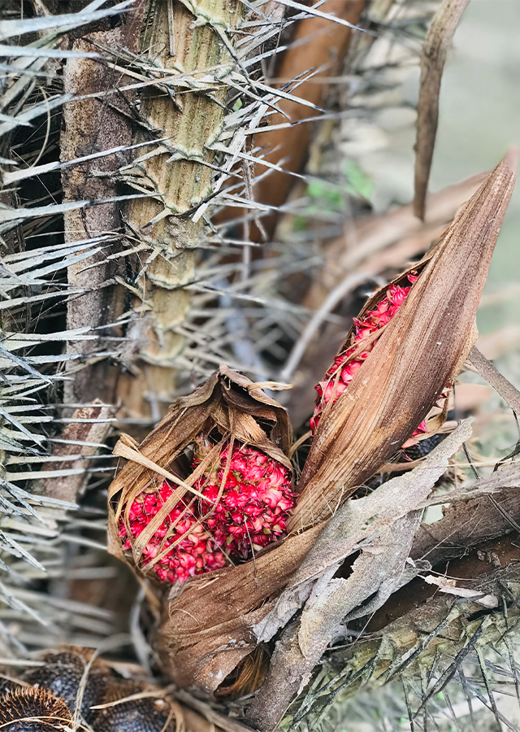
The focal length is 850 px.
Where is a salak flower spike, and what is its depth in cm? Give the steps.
Location: (357, 359)
Edge pixels: (313, 433), (409, 274)
Apparent span = sqrt((409 - 313)^2 + (433 - 274)^2) = 186 px
Physical span: about 9.2 cm
Depth = focal length * physical span / apparent span = 850 * 9.2 / 186 = 42.0 cm
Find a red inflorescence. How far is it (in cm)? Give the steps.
Location: (214, 516)
Edge pixels: (124, 550), (290, 478)
Apparent span = sqrt((290 - 124)^2 + (550 - 478)^2) = 181 px
Physical span: about 8.9 cm
Depth = focal length * physical span / apparent span = 850 * 8.9 / 181 = 41.8 cm
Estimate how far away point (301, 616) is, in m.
0.40
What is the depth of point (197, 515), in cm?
42.5
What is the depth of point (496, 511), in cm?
41.1
